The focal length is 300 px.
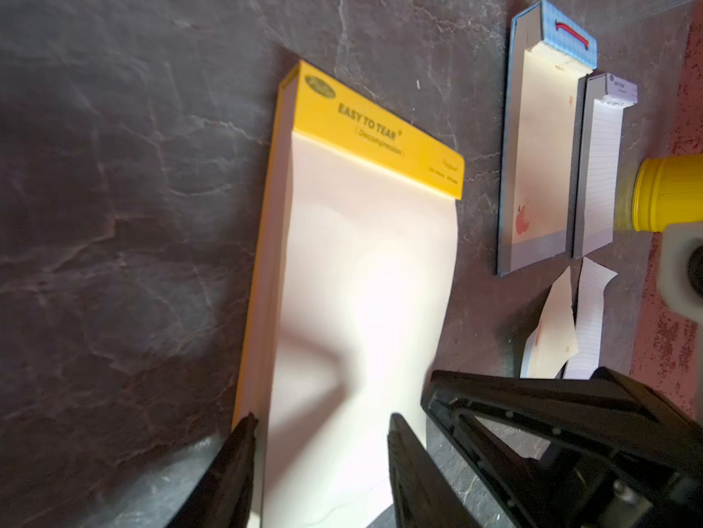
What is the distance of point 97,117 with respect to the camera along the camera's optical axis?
0.069m

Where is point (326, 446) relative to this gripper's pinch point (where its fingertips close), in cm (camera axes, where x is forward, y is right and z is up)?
(0.7, 0.0, -0.9)

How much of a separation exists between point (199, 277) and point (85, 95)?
52 mm

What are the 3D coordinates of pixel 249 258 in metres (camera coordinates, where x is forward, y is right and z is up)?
(0.098, -0.035, 0.002)

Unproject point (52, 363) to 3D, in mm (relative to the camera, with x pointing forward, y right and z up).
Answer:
(68, -76, -24)

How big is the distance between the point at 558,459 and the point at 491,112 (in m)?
0.171

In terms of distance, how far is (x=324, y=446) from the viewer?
0.334 ft

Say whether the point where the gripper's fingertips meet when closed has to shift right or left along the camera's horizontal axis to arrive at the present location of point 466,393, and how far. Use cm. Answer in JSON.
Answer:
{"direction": "right", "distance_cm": 5.9}

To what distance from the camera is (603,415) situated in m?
0.127

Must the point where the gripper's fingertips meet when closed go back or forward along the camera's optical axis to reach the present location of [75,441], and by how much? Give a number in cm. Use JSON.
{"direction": "back", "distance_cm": 2.2}

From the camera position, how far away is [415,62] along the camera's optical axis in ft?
0.457

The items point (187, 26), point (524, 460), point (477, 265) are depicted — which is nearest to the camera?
point (187, 26)

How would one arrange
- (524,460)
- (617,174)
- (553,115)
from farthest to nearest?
(617,174) > (553,115) > (524,460)

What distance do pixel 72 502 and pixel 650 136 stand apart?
64.7 cm

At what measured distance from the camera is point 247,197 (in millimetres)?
96

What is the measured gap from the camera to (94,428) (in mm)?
75

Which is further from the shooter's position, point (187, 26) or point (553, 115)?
point (553, 115)

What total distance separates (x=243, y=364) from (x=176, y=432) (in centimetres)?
2.7

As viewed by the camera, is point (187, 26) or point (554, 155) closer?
point (187, 26)

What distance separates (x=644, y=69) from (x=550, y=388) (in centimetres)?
45.1

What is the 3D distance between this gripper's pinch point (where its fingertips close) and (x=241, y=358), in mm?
35

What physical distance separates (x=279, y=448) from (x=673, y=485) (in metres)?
0.125

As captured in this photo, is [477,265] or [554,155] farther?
[554,155]

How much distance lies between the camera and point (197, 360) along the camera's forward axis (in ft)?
0.298

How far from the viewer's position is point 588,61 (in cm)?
21.9

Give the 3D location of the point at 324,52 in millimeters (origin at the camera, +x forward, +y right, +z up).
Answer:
(108, -11, 73)

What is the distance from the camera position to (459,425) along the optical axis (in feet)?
0.458
